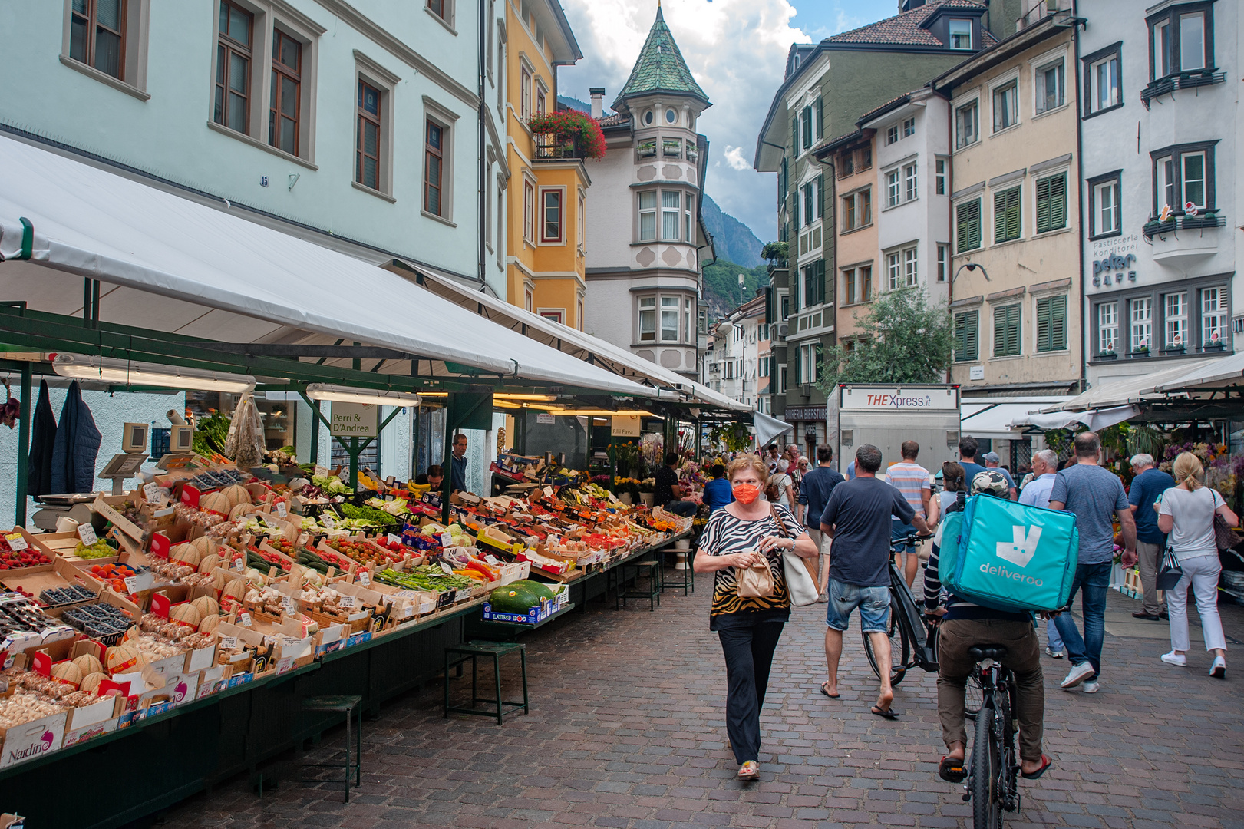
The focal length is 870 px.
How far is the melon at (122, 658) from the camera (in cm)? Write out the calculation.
Edges: (104, 662), (145, 662)
Real size ≈ 19.9 cm
Size in the image = 145 − 104 = 41 px
Depth = focal length × real size ÷ size in the image = 870 × 19.9 ÷ 41 = 422.3 cm
